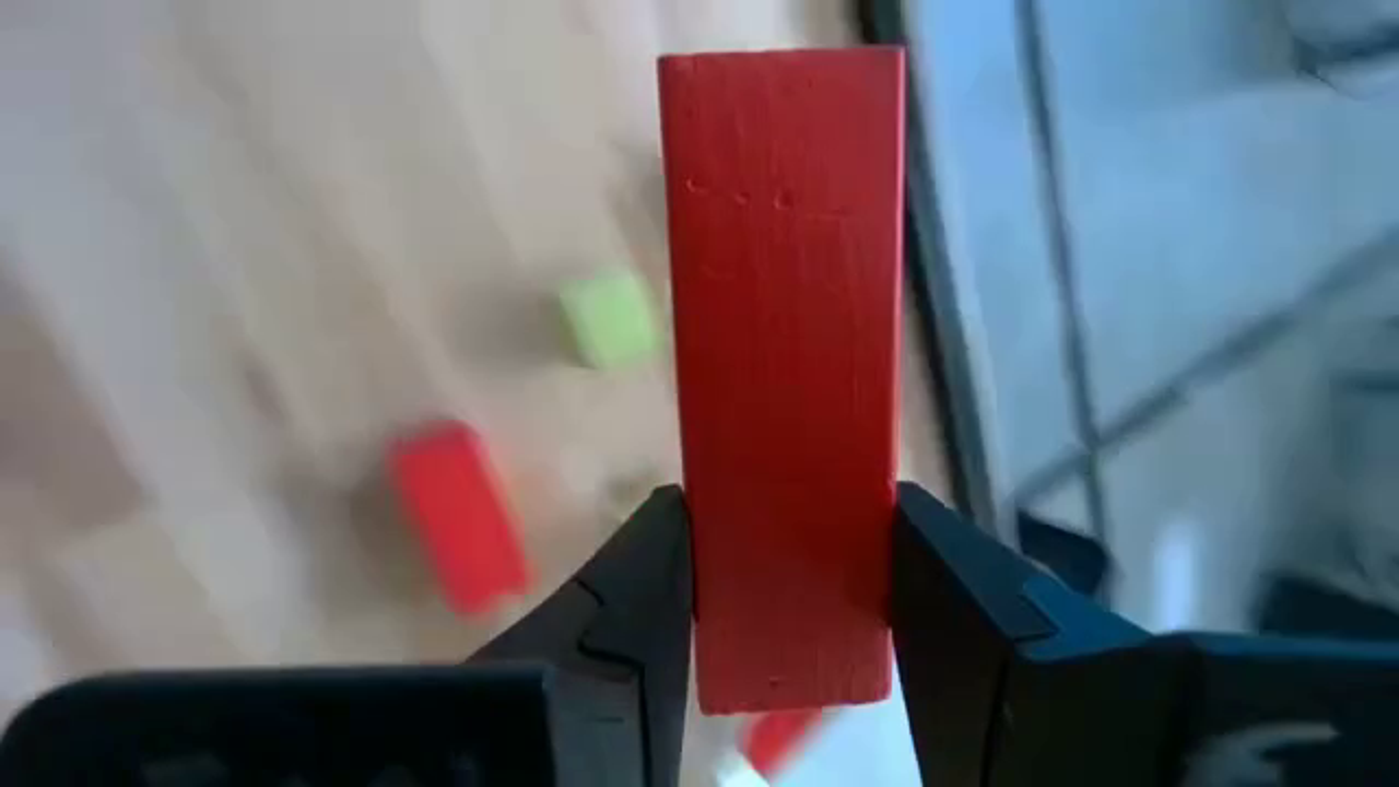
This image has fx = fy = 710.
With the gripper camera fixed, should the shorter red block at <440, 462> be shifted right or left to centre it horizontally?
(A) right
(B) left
A
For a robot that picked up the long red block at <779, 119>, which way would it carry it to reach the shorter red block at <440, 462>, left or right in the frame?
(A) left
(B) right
A
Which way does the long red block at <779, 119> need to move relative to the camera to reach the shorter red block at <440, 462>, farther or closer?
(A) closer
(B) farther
B
